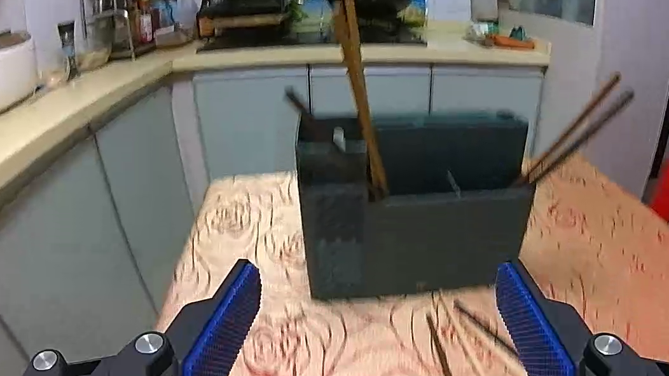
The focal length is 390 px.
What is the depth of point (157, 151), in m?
1.01
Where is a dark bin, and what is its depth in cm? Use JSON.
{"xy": [451, 220], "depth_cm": 33.3}
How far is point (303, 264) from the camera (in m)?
0.41
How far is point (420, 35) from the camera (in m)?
1.39
